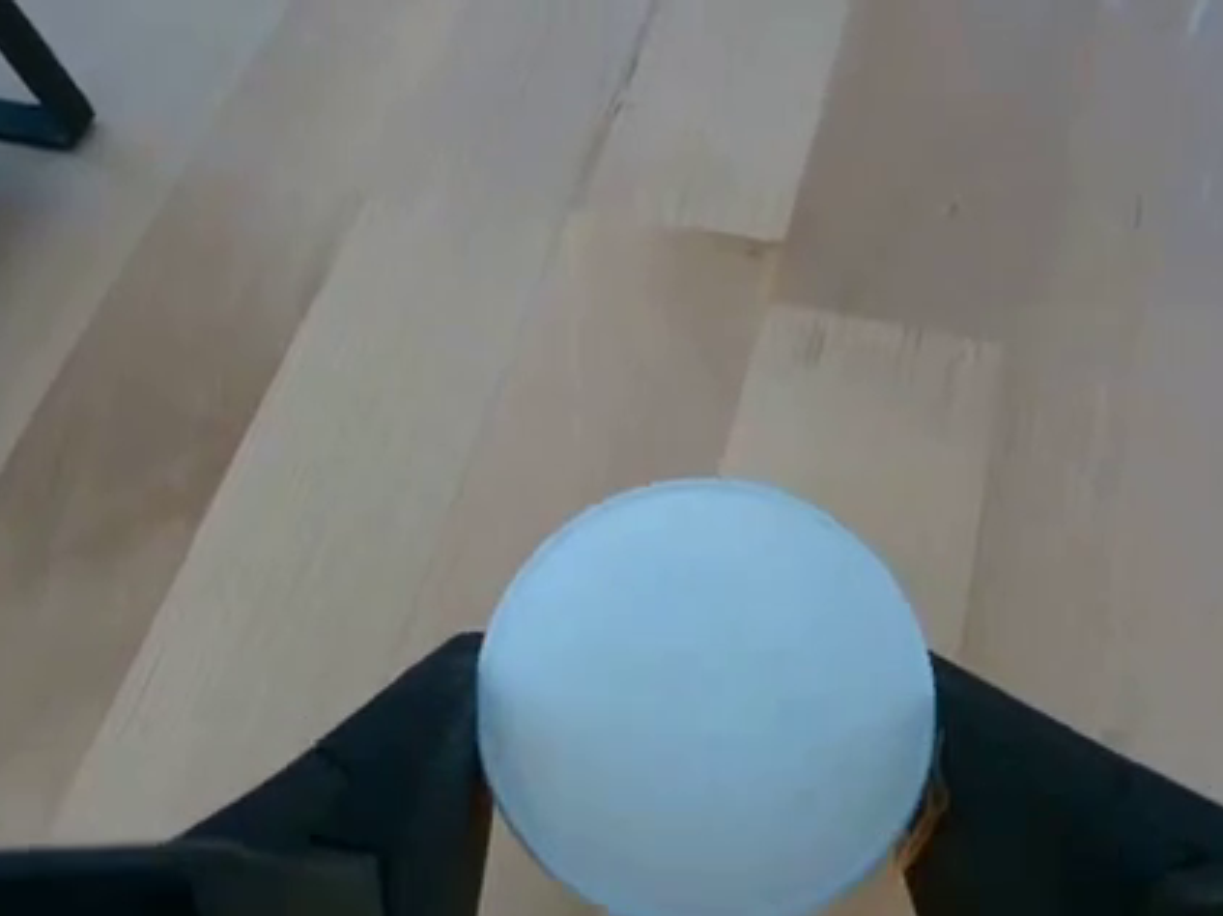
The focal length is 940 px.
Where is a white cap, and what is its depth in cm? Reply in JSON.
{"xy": [708, 697], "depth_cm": 8.9}
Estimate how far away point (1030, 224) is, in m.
0.192
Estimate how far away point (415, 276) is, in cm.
20.0
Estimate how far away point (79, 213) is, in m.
0.218
